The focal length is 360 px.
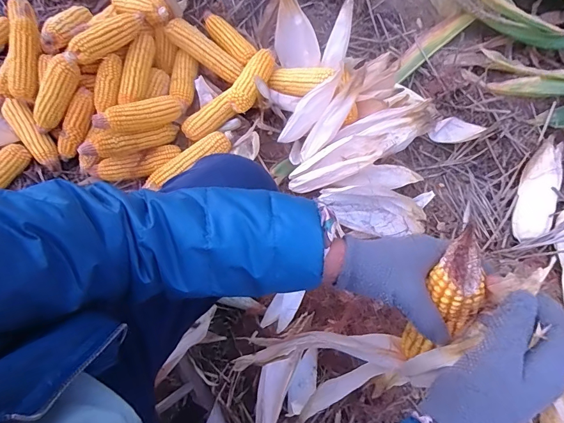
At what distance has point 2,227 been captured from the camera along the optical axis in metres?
0.218

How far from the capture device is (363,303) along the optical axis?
2.151ft

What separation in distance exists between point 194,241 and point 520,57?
89.8 cm

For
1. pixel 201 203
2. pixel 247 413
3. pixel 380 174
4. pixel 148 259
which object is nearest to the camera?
pixel 148 259

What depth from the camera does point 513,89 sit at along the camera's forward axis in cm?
75.4

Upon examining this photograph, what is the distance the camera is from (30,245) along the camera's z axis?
22.7 cm

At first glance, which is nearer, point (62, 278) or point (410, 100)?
point (62, 278)

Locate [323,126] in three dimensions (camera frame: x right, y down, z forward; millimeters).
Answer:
(85, -174, 744)

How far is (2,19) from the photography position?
3.174 feet

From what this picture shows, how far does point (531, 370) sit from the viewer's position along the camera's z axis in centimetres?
25.3

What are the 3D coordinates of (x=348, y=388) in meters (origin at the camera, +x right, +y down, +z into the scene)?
(0.075, 0.198, 0.408)

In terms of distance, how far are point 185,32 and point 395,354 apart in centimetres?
82.0

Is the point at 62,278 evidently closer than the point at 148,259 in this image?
Yes

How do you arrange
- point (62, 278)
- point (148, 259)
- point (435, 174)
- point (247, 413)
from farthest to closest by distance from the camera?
1. point (435, 174)
2. point (247, 413)
3. point (148, 259)
4. point (62, 278)

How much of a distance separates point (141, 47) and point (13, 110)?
0.332m

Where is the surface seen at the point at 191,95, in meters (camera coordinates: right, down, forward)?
(-0.213, -0.273, 0.858)

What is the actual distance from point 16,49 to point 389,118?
84.4 cm

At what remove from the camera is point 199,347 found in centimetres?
70.7

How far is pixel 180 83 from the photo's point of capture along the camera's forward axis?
85.0cm

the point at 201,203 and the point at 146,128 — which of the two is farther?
the point at 146,128

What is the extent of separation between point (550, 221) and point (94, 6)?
125.2cm

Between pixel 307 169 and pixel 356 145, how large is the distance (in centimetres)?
10.9

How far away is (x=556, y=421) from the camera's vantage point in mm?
600
